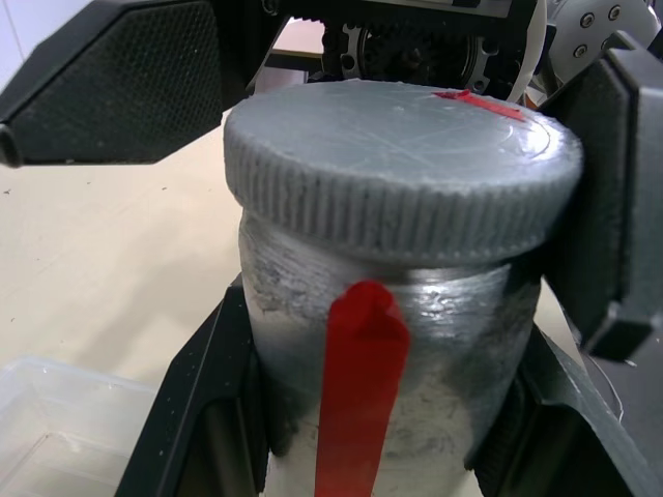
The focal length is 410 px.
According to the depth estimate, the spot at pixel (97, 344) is twenty-seven centimetres from the camera.
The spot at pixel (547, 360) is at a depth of six centimetres.
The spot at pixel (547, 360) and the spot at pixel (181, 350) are six centimetres apart.
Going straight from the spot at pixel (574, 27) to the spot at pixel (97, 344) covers thirty-two centimetres.
